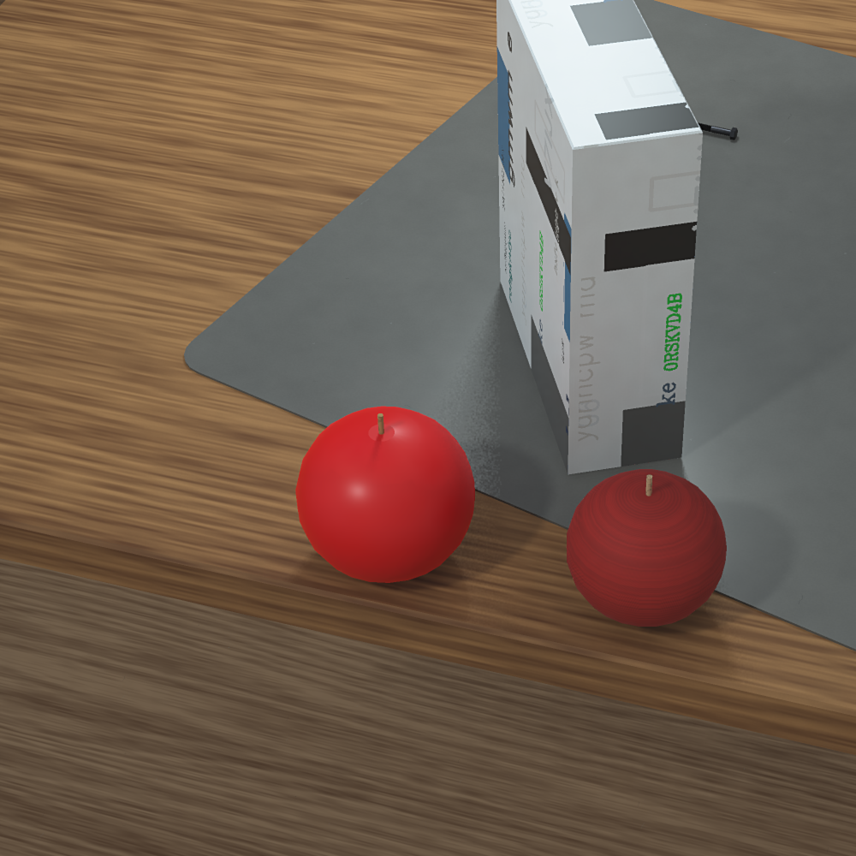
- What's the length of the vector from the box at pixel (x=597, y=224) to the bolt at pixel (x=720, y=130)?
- 33.3 centimetres
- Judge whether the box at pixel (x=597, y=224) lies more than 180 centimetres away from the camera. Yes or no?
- No
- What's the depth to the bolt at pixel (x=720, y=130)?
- 118.5 centimetres
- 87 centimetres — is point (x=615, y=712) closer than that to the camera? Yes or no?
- No
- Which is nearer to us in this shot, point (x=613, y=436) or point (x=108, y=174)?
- Point (x=613, y=436)
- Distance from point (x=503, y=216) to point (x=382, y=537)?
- 23.8 centimetres
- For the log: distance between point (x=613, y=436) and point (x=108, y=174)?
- 38.4 centimetres
